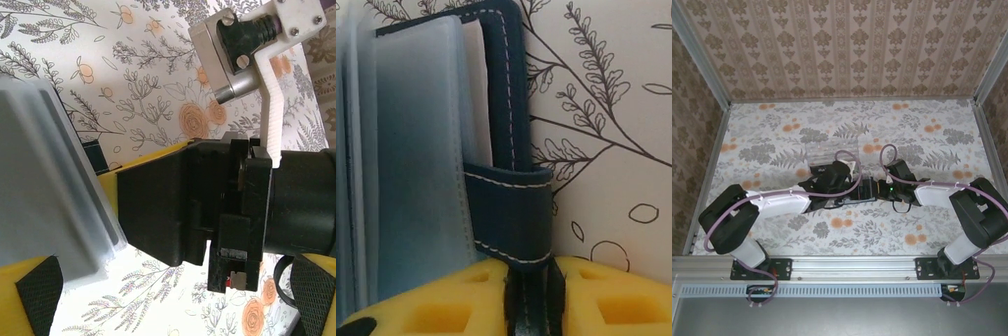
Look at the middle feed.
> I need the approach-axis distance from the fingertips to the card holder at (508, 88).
1.6 centimetres.
